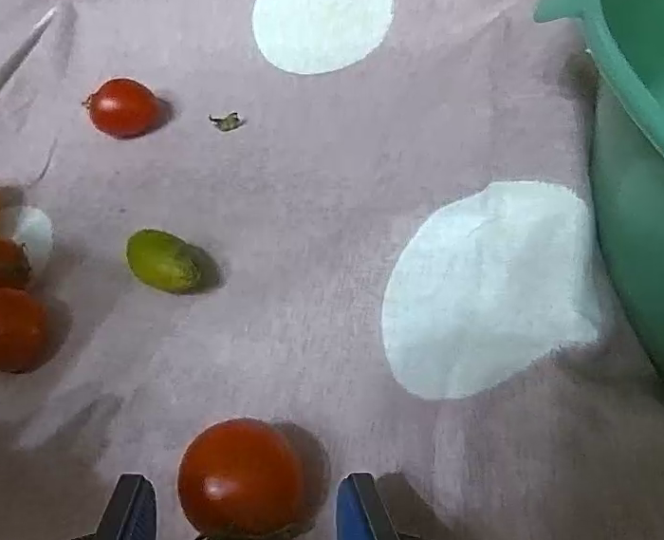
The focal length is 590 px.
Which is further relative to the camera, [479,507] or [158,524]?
[158,524]

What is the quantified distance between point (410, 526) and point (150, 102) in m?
0.207

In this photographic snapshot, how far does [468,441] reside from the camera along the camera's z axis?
12.0cm

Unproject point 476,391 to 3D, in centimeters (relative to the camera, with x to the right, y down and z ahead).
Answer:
(3.2, 2.6, 12.5)

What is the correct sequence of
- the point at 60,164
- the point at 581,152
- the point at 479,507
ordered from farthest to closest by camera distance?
the point at 60,164
the point at 581,152
the point at 479,507

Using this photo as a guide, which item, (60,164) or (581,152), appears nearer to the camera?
(581,152)

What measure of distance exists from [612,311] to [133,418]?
5.36 inches

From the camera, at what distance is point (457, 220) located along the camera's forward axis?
0.169 m

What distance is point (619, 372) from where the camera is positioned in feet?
0.398

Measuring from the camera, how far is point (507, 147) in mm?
176

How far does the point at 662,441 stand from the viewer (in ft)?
0.339

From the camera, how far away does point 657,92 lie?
0.199 metres

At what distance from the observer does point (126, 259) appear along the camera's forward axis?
190 millimetres

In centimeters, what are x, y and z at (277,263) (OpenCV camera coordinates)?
(-1.7, -0.2, 18.7)

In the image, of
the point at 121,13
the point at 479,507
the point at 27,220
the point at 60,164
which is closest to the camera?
the point at 479,507

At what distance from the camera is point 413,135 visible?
0.207 meters

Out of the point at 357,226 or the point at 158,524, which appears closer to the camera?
the point at 158,524

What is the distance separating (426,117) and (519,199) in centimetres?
6.4

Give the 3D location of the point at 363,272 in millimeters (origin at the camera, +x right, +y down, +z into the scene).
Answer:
(10, 1, 175)

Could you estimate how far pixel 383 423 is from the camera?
141 millimetres

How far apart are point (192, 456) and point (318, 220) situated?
9.2 cm

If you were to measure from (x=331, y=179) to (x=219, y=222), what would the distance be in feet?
0.140
